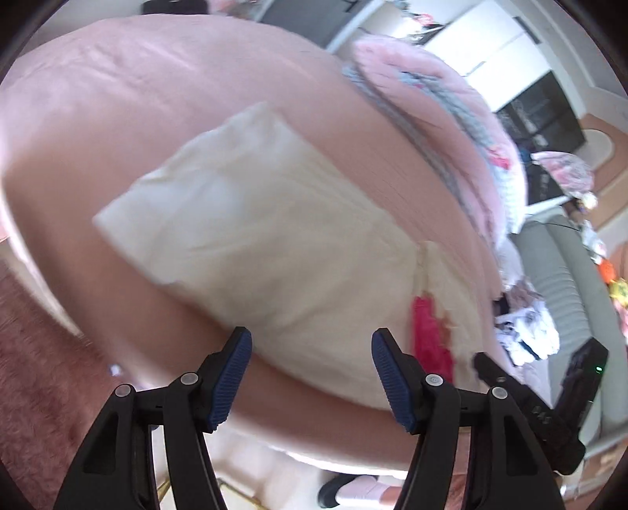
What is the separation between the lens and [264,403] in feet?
0.391

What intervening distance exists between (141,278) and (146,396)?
0.072 meters

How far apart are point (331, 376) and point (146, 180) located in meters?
0.179

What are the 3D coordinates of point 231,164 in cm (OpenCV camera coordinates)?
(-6.5, -8.4, 17.8)

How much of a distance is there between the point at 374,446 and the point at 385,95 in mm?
894

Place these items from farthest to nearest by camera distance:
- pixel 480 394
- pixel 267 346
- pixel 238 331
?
pixel 267 346, pixel 238 331, pixel 480 394

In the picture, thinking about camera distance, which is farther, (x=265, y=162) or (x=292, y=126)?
(x=292, y=126)

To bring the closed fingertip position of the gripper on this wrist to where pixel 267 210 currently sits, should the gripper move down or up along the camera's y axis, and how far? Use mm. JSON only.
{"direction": "up", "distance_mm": 78}

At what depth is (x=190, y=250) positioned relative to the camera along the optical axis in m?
0.129

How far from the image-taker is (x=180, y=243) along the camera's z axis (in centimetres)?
12.7

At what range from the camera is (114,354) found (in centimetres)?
8.4

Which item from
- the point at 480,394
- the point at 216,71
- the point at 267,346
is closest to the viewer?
the point at 480,394

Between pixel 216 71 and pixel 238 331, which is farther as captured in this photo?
pixel 216 71

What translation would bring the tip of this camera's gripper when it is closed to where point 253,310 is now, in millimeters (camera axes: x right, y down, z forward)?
(-33, -10, 6)

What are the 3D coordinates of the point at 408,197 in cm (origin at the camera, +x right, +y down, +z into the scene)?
(16.3, -11.5, 36.9)

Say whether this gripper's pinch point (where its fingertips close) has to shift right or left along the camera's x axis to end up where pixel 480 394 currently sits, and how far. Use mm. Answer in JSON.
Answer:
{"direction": "right", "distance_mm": 62}

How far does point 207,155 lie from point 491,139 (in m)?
0.887

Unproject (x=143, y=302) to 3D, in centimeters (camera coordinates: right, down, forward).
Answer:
(-9.0, 1.9, 10.6)

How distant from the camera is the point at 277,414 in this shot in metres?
0.119

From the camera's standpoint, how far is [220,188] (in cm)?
16.0

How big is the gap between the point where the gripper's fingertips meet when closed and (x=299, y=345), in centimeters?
1.8

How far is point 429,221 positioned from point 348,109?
30.0cm

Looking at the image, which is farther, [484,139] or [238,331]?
[484,139]

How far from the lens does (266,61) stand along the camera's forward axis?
14.08 inches

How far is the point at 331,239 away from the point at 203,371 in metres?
0.147

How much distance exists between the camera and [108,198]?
0.355ft

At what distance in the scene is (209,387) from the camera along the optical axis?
0.221ft
